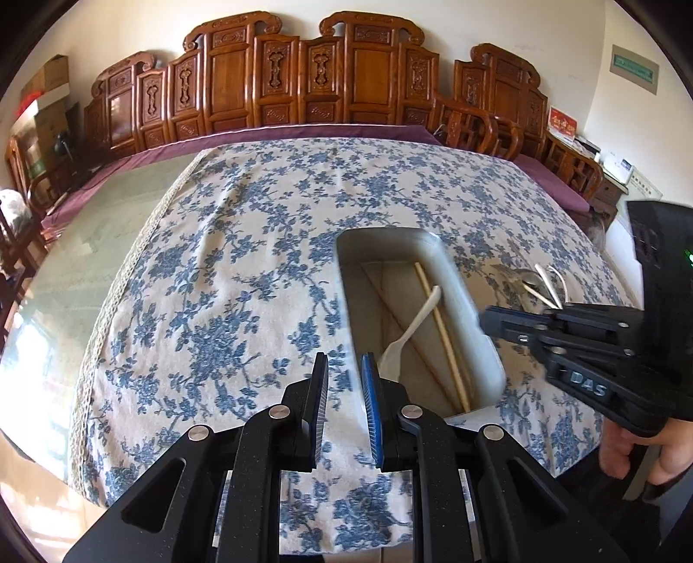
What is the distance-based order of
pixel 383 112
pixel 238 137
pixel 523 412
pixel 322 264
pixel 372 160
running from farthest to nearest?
pixel 383 112 > pixel 238 137 > pixel 372 160 > pixel 322 264 > pixel 523 412

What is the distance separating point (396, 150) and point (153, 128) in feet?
4.41

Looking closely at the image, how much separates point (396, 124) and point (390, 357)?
1.32m

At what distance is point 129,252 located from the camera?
326mm

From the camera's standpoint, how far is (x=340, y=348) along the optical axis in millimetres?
256

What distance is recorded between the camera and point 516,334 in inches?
5.72

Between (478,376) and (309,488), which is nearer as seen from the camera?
(309,488)

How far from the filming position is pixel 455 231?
394 millimetres

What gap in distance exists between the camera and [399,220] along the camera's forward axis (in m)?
0.40

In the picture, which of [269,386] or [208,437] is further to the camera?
[269,386]

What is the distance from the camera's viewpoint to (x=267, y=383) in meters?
0.22

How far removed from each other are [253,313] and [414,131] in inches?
48.31

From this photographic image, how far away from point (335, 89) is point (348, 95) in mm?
71

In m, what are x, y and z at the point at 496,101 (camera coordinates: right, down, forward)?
(0.859, -1.104, 1.043)

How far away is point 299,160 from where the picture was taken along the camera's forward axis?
0.53m

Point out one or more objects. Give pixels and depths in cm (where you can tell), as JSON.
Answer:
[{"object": "chopstick", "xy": [442, 334], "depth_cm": 27.1}, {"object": "glass-topped table", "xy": [87, 269]}, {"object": "tablecloth", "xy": [260, 243], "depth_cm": 34.8}, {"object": "grey metal tray", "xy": [472, 321]}, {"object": "white plastic fork", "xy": [407, 329], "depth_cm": 26.5}]

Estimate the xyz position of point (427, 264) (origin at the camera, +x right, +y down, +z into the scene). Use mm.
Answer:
(102, -37, 320)

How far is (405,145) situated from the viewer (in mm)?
639
